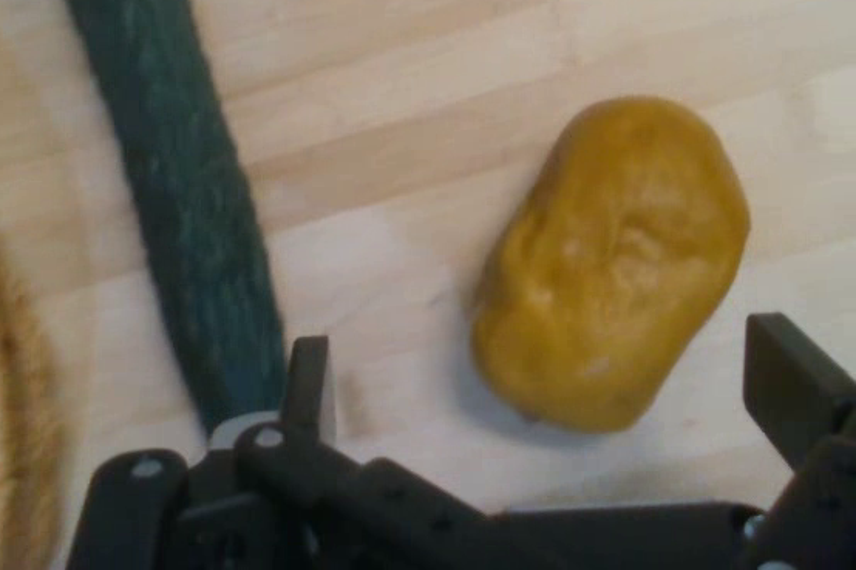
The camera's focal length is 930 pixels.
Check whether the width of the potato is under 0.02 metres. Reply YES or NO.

NO

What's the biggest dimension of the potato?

0.092 metres

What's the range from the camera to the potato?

0.243 metres

